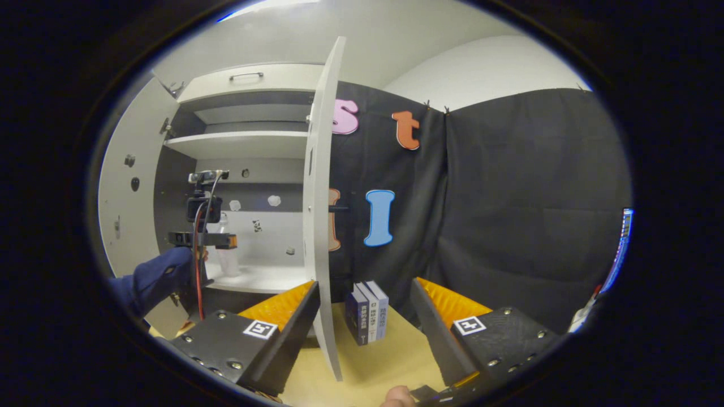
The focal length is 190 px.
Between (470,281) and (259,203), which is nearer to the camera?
(259,203)

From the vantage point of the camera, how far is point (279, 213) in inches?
25.55

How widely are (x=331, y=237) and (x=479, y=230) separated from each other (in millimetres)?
713

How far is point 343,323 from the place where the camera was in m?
0.68

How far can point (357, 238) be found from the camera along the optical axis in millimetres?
846

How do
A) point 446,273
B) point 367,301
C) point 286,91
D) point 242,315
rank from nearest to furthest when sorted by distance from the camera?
point 242,315
point 286,91
point 367,301
point 446,273

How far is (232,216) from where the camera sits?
1.874 ft

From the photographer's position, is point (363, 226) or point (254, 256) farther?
point (363, 226)

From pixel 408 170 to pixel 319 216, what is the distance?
2.793ft

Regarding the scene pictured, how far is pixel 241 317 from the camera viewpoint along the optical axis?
0.212 feet

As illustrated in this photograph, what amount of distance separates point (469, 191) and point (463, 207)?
0.10 metres

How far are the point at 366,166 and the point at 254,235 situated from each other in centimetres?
60.7

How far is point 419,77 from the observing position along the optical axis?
131.1 centimetres

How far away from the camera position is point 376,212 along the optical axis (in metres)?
0.88

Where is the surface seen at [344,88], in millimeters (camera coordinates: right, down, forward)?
(-104, -747, 802)

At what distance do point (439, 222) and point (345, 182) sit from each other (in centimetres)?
59.5

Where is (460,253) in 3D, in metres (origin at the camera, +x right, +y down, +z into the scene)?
(0.510, 0.277, 0.835)

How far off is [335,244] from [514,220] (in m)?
0.83

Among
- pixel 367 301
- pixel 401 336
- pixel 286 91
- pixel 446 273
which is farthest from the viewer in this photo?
pixel 446 273

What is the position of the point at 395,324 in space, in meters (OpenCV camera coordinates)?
(0.147, 0.618, 0.669)

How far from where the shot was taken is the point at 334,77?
0.563 ft

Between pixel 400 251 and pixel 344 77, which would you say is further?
pixel 344 77

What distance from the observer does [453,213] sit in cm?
91.3
